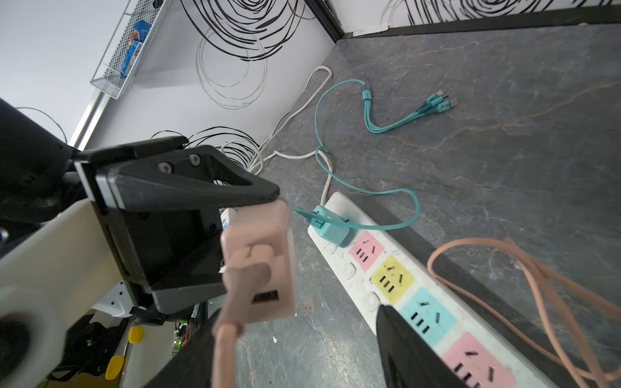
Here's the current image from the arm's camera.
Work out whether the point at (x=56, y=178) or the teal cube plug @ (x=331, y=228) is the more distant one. teal cube plug @ (x=331, y=228)
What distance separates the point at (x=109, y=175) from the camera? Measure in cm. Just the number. 10.5
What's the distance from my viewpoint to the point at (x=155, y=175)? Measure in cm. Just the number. 11.0
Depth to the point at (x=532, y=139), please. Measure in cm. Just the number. 21.3
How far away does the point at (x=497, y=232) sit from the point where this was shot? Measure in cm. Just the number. 20.3
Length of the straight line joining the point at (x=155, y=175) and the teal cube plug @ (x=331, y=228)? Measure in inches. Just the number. 7.3
